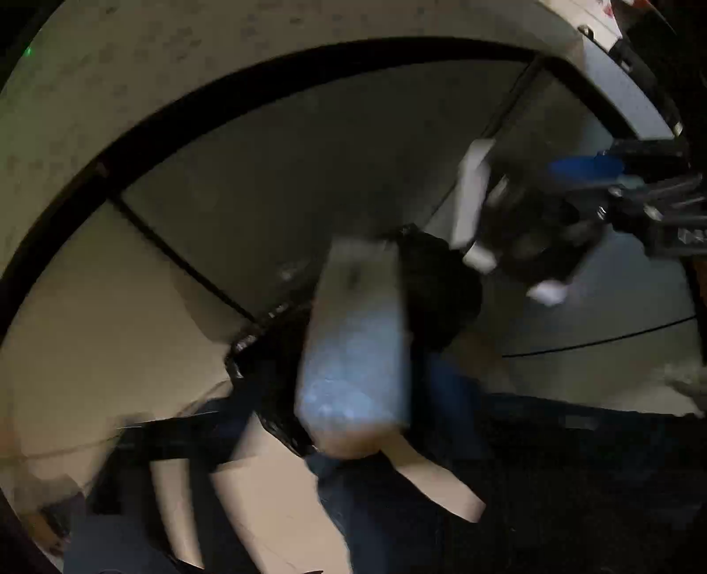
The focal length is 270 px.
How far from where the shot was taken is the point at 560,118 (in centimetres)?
23.1

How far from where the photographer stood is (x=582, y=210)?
0.087 meters

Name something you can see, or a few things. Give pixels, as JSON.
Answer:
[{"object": "white countertop", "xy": [133, 88]}, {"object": "flattish pack", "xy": [354, 353]}]

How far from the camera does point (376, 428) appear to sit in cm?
7.5
